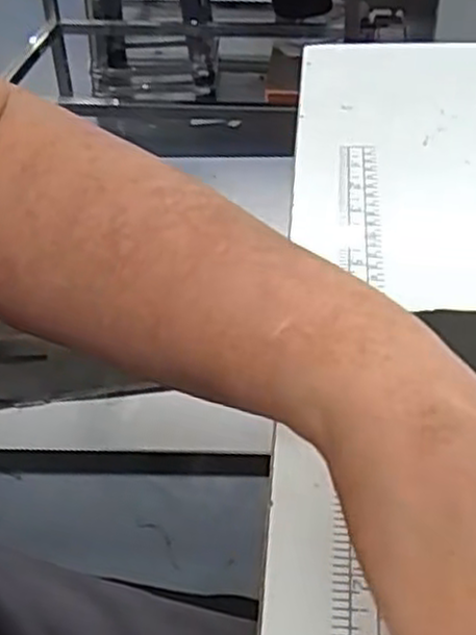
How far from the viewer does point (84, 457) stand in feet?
2.191

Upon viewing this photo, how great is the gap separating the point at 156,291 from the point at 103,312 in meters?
0.030

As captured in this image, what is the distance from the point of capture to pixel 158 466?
666mm

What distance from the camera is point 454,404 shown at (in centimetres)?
19.8

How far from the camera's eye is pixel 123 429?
0.677 meters

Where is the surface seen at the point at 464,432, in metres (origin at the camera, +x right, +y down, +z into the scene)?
(0.056, 0.028, 0.193)

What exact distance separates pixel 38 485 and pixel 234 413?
66.2 cm

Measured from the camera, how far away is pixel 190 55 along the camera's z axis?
89.64 inches

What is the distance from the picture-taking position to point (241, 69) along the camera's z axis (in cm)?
244.4

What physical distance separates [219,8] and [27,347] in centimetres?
215.3

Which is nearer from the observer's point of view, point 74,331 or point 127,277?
point 127,277

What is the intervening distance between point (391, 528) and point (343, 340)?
4.9 cm

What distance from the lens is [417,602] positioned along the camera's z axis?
18.4 centimetres

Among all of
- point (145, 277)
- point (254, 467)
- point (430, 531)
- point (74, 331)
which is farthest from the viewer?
point (254, 467)

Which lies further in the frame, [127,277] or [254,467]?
[254,467]

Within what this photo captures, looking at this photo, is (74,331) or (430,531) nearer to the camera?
(430,531)

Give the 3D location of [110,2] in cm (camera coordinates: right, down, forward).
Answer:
(-41.4, -102.8, 255.8)

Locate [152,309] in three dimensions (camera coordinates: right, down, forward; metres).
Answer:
(-0.028, -0.003, 0.256)

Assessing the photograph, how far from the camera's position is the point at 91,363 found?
72.0cm

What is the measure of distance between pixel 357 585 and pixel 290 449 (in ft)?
0.226

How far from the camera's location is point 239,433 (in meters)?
0.658

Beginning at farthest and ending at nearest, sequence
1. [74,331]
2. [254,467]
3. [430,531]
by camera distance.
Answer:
[254,467] → [74,331] → [430,531]
